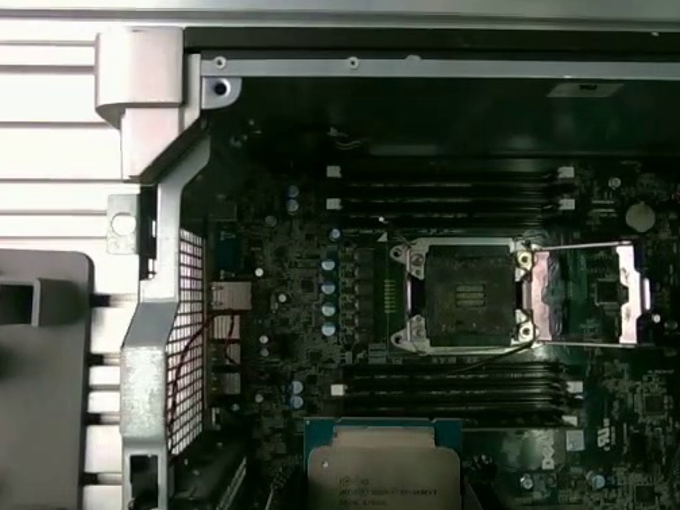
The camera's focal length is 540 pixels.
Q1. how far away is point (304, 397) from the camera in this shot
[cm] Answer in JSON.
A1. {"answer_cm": 34.0}

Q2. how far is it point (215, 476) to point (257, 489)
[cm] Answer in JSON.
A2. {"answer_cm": 8.6}

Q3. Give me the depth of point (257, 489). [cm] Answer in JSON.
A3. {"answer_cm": 33.6}

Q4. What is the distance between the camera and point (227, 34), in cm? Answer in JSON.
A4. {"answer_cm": 20.3}

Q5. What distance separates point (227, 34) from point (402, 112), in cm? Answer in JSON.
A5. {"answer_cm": 9.7}

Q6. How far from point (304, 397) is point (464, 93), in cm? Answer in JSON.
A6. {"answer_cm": 20.6}

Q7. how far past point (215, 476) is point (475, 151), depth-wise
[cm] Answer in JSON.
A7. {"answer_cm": 8.6}

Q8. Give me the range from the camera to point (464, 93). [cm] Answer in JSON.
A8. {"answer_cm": 24.7}

